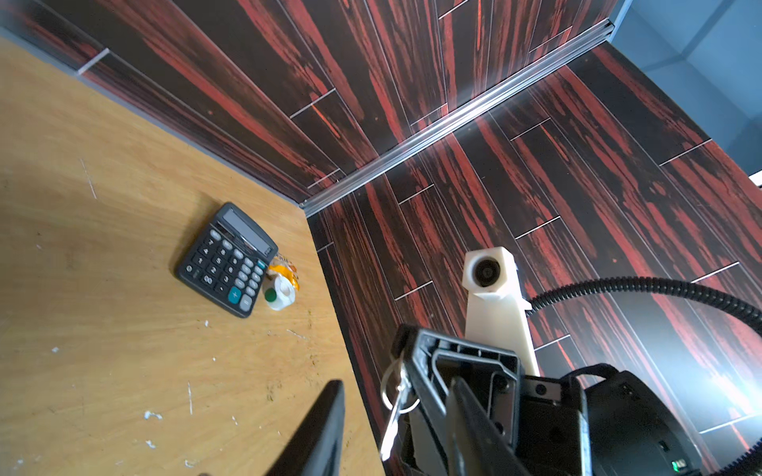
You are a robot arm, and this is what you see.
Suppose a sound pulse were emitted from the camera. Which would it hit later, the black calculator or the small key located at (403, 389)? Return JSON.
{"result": "the black calculator"}
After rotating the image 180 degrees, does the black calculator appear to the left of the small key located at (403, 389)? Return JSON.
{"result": "no"}
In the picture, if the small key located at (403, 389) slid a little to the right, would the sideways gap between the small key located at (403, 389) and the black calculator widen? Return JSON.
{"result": "yes"}
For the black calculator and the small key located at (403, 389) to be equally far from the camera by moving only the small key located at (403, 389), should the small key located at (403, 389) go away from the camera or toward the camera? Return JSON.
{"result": "away from the camera"}
